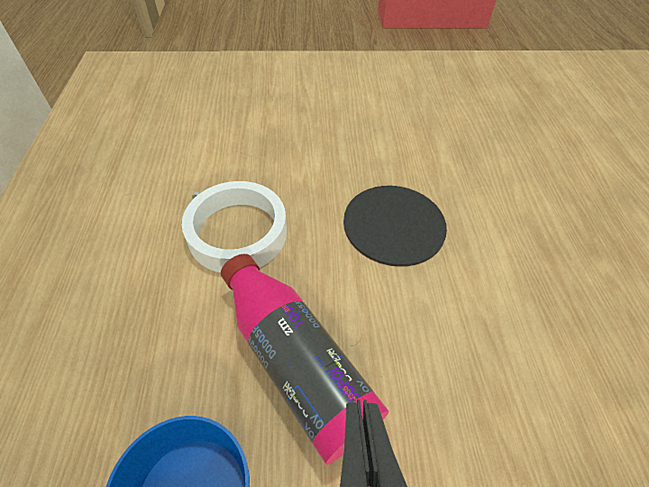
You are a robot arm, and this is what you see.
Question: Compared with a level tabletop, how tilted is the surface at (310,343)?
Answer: approx. 12°

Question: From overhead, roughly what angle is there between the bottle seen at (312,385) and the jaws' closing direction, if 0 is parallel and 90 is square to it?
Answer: approx. 52°

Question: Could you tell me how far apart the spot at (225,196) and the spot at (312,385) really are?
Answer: approx. 22.3 centimetres

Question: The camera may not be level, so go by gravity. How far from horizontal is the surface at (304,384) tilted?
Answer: approx. 31°

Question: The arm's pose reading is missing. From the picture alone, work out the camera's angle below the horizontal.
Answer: approx. 53°

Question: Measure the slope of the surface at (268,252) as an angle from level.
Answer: approx. 90°

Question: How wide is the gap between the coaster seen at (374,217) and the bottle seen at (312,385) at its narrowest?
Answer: approx. 8.7 centimetres

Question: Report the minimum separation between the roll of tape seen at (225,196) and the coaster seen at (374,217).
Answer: approx. 5.7 centimetres

